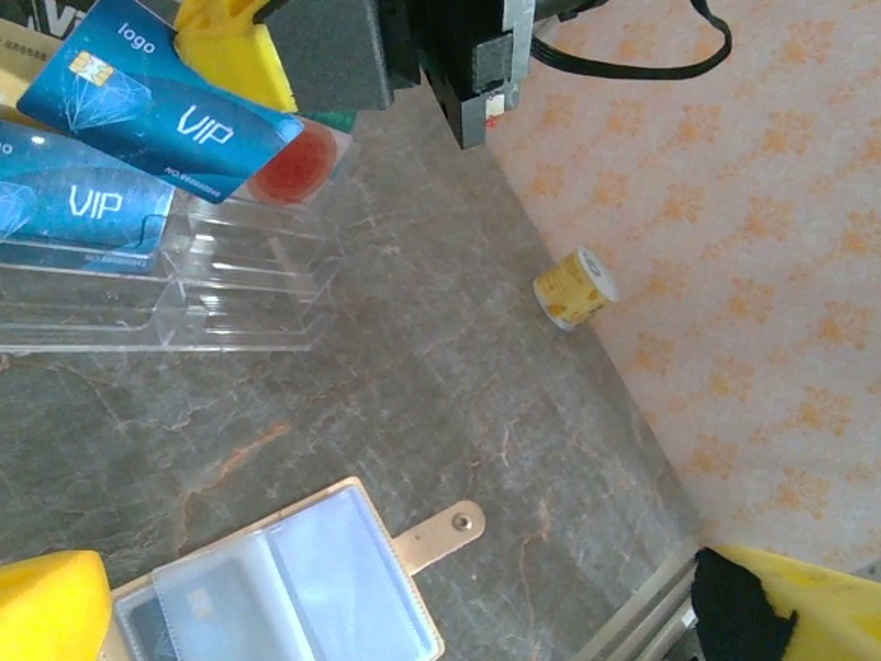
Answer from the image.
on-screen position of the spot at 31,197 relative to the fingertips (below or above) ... above
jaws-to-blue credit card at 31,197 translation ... left 14.2 centimeters, up 2.9 centimeters, forward 16.1 centimeters
